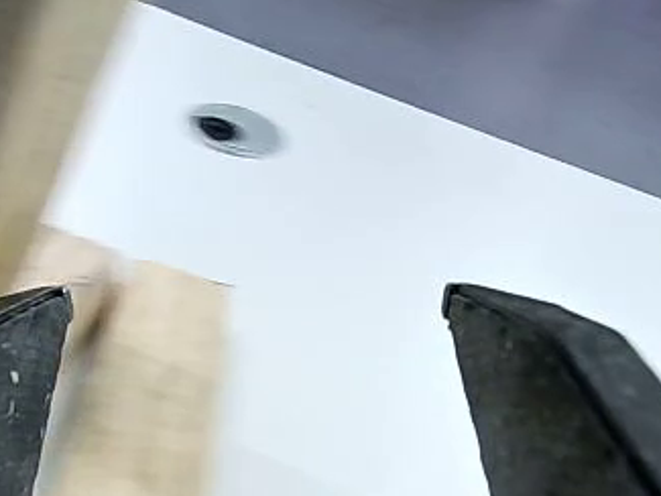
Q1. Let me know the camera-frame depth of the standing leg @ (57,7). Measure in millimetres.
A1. The estimated depth of the standing leg @ (57,7) from the camera is 99 millimetres.

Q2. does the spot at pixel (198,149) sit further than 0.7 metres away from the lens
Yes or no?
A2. No

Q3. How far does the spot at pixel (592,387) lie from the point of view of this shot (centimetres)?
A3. The distance from the camera to the spot at pixel (592,387) is 6.7 centimetres.

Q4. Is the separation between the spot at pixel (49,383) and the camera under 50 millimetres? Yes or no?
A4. No

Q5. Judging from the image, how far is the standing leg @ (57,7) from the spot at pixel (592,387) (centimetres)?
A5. The real-world distance between the standing leg @ (57,7) and the spot at pixel (592,387) is approximately 9.6 centimetres.

